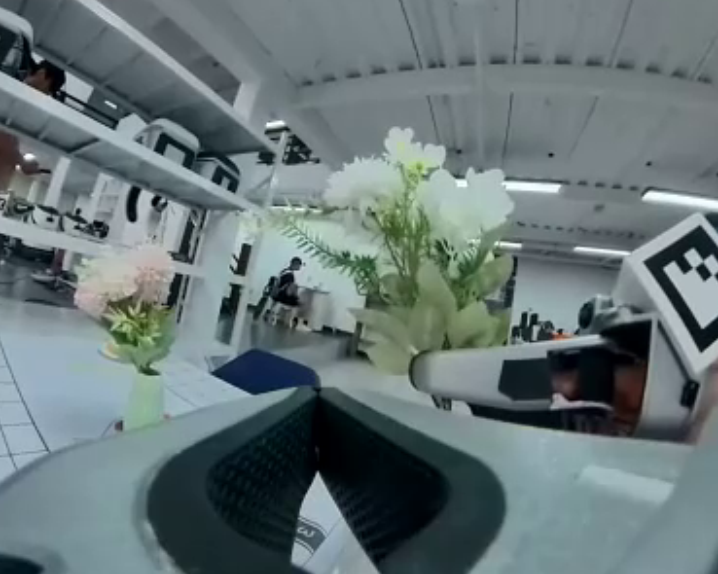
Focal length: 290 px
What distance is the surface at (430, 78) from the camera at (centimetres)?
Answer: 202.5 cm.
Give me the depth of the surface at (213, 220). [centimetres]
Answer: 178.9 cm.
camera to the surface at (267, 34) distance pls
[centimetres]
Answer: 177.1 cm.
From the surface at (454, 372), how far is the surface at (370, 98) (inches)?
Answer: 105.9 in.
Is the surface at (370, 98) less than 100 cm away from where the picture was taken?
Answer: No.
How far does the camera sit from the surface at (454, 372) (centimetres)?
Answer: 15.4 cm.
